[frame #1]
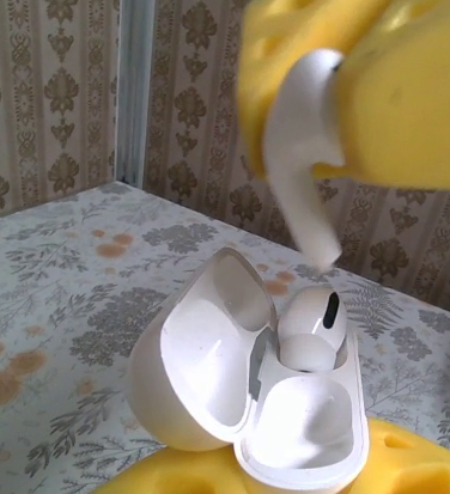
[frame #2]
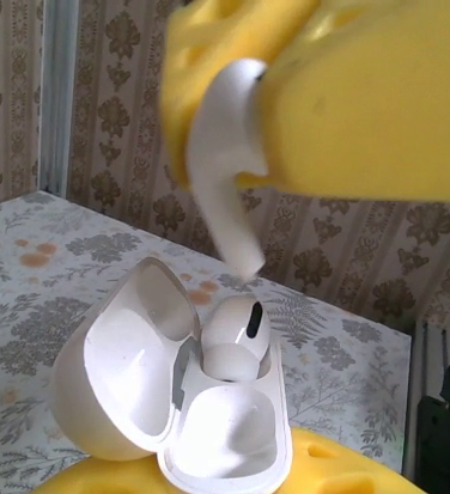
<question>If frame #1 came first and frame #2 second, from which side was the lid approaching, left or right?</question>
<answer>right</answer>
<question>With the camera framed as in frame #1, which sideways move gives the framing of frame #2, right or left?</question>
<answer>right</answer>
